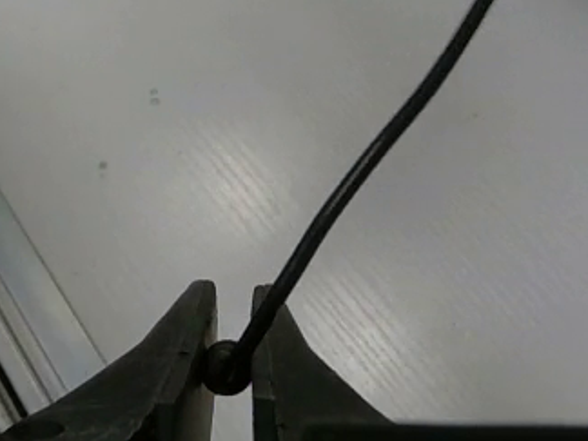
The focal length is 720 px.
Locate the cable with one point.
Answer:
(427, 88)

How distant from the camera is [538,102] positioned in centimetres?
30.7

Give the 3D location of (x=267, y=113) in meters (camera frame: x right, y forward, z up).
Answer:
(-0.012, 0.319, 0.048)

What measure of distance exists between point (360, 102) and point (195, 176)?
0.080 m

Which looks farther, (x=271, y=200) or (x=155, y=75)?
(x=155, y=75)

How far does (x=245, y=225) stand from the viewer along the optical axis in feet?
0.989

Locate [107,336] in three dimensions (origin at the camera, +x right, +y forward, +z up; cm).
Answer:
(-7.7, 29.0, -4.8)

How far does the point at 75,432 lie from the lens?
72 millimetres

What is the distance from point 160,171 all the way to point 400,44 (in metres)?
0.122

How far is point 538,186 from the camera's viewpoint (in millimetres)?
294

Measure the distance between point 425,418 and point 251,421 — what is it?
0.202 m

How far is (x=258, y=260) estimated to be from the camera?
0.970ft

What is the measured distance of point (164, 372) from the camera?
0.306 ft

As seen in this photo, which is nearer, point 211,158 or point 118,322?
point 118,322

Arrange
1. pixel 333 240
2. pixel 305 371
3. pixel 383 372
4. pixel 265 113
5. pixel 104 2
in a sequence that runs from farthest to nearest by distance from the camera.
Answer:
pixel 104 2 → pixel 265 113 → pixel 333 240 → pixel 383 372 → pixel 305 371

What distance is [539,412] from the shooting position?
0.864ft

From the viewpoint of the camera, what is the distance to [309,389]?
8.9 cm

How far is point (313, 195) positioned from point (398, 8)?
100 millimetres
